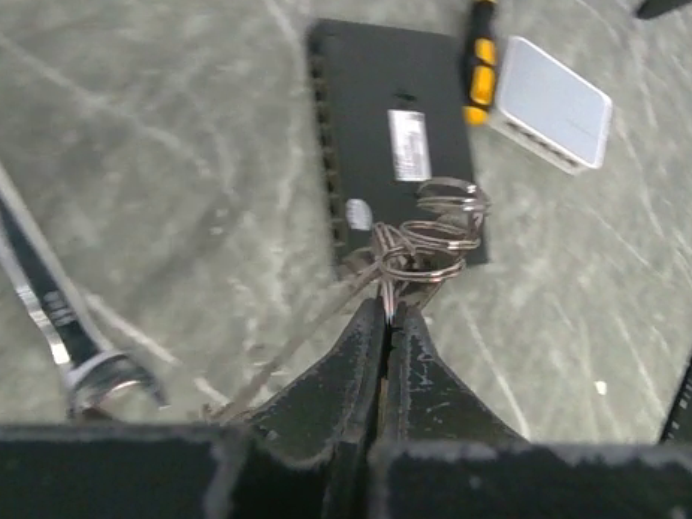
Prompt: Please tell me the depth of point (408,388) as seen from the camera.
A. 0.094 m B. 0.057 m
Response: A.

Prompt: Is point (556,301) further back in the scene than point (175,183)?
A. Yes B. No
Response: A.

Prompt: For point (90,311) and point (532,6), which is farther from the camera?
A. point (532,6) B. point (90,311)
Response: A.

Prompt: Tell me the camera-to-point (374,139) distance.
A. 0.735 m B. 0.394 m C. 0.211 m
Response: B.

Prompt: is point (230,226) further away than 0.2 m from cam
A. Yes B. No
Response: A.

